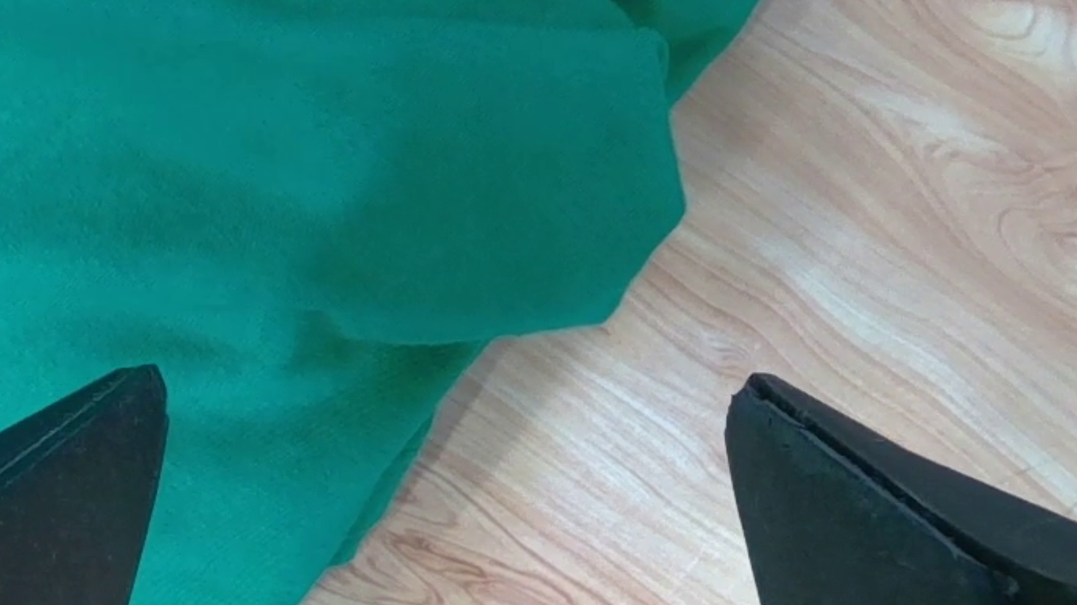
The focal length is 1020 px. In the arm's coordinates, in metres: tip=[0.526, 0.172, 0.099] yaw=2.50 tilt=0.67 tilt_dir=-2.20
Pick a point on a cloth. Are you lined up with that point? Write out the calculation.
Cloth: pixel (90, 43)
Going straight down, the gripper lands at: (444, 338)
Error right in the image ≈ -0.059 m
Error up in the image ≈ 0.051 m
Image right, in the arm's axes = (cos(yaw), sin(yaw)) = (cos(2.50), sin(2.50)) = (-0.801, 0.598)
Image up, in the arm's axes = (-sin(yaw), cos(yaw)) = (-0.598, -0.801)
Move = error right · image right + error up · image up = -0.059 · (-0.801, 0.598) + 0.051 · (-0.598, -0.801) = (0.017, -0.076) m
New position = tip + move = (0.526, 0.172) + (0.017, -0.076) = (0.543, 0.096) m
Distance to move = √(0.017² + (-0.076)²) = 0.078 m
Lined up (within 0.02 m)? 0.078 ≥ 0.02, so no
